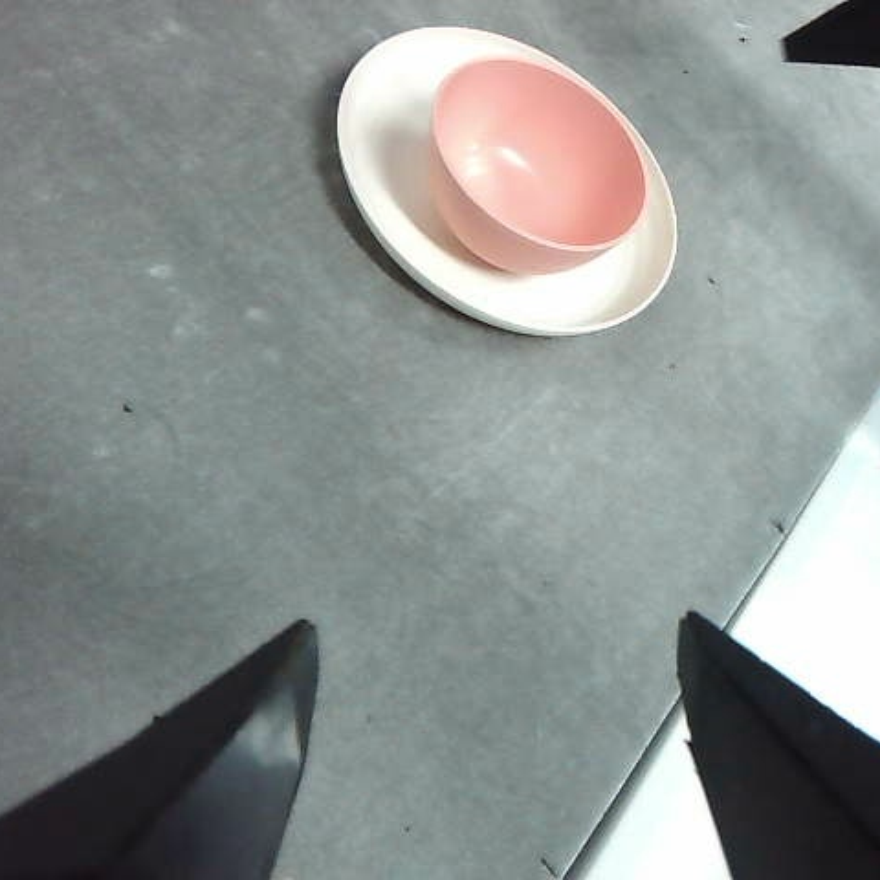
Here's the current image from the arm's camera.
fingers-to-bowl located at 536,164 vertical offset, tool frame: Up: 5.3 cm.
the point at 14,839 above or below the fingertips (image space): Below.
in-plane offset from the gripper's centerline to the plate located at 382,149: Left: 6.5 cm / up: 6.1 cm.
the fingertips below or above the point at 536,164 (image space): Below.
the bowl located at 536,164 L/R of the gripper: Right.
